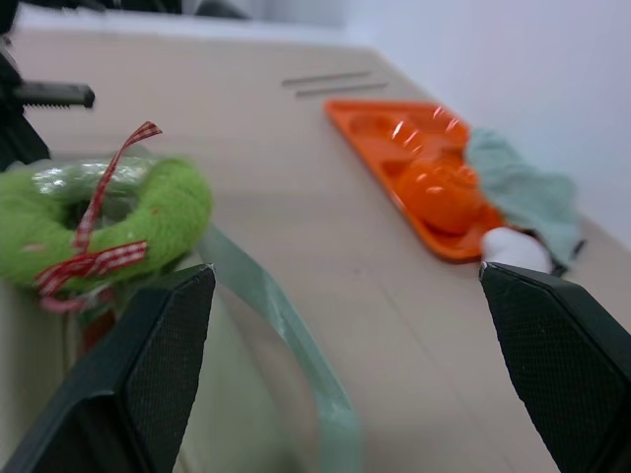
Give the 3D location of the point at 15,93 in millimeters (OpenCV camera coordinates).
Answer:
(-188, -92, 245)

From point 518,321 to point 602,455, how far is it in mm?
28

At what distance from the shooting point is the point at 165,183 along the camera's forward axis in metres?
0.186

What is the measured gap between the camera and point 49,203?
0.584 ft

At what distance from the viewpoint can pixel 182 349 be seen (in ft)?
0.252

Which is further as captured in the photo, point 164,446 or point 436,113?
point 436,113

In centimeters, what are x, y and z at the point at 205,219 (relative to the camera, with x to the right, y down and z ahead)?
(-5.1, -0.9, 18.8)

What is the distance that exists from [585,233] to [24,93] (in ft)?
1.959

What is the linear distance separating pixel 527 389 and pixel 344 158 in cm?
45.4

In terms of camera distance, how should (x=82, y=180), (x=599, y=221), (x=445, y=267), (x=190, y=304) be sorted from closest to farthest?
(x=190, y=304) → (x=82, y=180) → (x=445, y=267) → (x=599, y=221)

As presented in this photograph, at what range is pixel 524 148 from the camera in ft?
1.952

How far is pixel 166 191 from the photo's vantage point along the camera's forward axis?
0.183 m

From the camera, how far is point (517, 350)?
0.085m

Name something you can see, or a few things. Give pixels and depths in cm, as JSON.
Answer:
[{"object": "keychain", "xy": [109, 223], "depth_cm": 18.3}]

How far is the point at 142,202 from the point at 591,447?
179 millimetres

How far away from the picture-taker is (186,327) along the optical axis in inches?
3.14

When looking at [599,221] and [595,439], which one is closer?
[595,439]

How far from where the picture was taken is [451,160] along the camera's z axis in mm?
453
